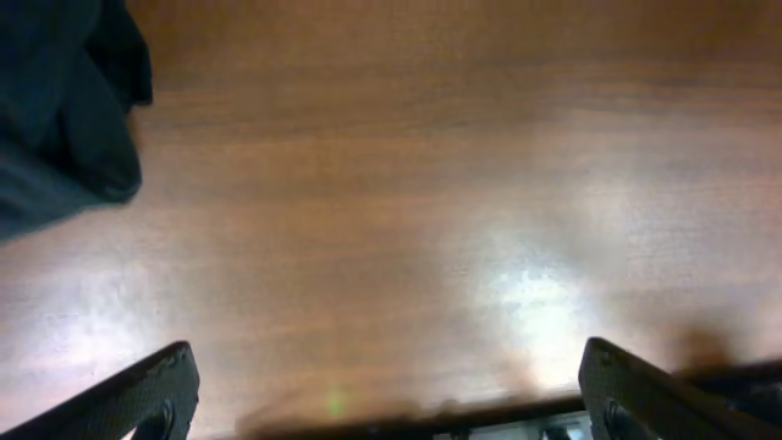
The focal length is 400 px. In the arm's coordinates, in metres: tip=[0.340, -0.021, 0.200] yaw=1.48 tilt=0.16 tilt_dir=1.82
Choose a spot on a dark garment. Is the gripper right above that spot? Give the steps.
Dark garment: at (61, 111)
Going straight down, the gripper lands at: (347, 154)
Error right in the picture ≈ -0.119 m
Error up in the picture ≈ 0.046 m
Picture right, in the arm's axes = (cos(yaw), sin(yaw)) = (cos(1.48), sin(1.48)) = (0.091, 0.996)
Picture up, in the arm's axes = (-sin(yaw), cos(yaw)) = (-0.996, 0.091)
Move = error right × picture right + error up × picture up = -0.119 × (0.091, 0.996) + 0.046 × (-0.996, 0.091) = (-0.057, -0.114) m
Goal = tip + move = (0.340, -0.021) + (-0.057, -0.114) = (0.283, -0.135) m
Distance to move = √((-0.057)² + (-0.114)²) = 0.127 m
Lined up (within 0.02 m)? 0.127 ≥ 0.02, so no
